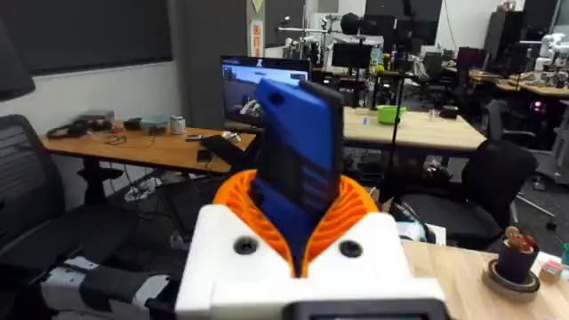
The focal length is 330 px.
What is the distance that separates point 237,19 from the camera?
2950 mm

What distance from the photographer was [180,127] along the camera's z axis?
79.72 inches

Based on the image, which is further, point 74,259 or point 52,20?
point 52,20

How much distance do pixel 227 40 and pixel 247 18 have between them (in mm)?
278

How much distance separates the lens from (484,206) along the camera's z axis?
6.274 ft

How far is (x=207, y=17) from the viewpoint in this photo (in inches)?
118.39

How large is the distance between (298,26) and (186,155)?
208.35 inches

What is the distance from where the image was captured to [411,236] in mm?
960

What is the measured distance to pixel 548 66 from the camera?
4.514 m

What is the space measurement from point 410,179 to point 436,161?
88.2cm

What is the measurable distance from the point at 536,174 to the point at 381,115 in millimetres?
2199

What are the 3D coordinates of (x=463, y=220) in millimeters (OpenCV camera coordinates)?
(997, 377, 1846)

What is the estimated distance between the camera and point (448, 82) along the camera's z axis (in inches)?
249.68

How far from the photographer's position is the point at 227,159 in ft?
5.371

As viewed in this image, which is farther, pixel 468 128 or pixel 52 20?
pixel 468 128

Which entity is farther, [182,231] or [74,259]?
[182,231]

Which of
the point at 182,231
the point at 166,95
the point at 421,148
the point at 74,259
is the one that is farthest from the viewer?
the point at 166,95

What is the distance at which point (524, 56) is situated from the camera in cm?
503.3

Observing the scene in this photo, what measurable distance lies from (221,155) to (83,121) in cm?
106.6

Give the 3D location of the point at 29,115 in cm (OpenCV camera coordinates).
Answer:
(-151.7, -23.3, 190.8)

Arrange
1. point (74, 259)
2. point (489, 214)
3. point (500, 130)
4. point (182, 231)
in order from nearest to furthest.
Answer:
point (74, 259) → point (182, 231) → point (489, 214) → point (500, 130)

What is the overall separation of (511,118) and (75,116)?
4788 millimetres

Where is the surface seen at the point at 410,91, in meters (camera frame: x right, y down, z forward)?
(2.398, -1.250, 6.384)
